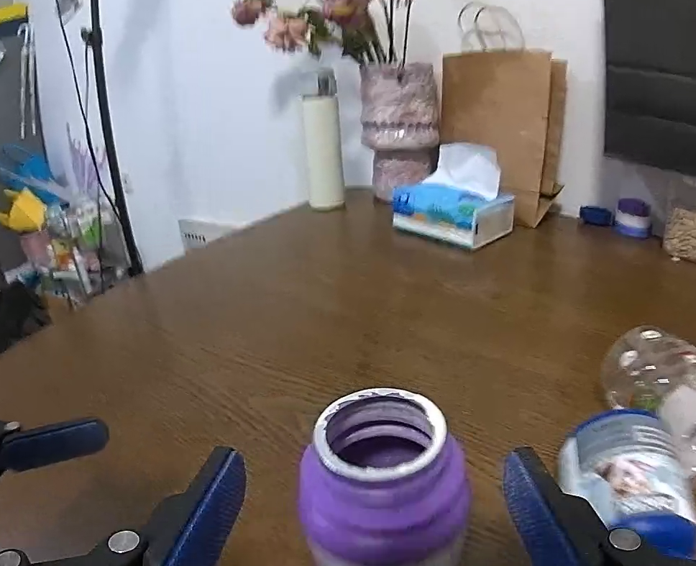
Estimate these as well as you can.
Q: How much further from the camera does the point at (385, 201) appear to be than the point at (415, 479) in metres?
A: The point at (385, 201) sits 0.632 metres further back.
Q: How much more distant than the point at (420, 206) is the point at (383, 150) in metres?
A: Around 0.143 metres, I think.
Q: I want to know how far the point at (625, 537) is from the camera. Give it in metres.
A: The camera is 0.062 metres from the point at (625, 537).
Q: If I drew a straight line from the point at (385, 201) to the point at (625, 537), how long would it be in metres?
A: About 0.711 metres.
Q: Which is farther from the spot the photo was taken from, the point at (468, 462) or the point at (559, 113)?
A: My answer is the point at (559, 113).
Q: Using depth, how far is the point at (383, 150) from the point at (415, 479) in metres?
A: roughly 0.643 metres
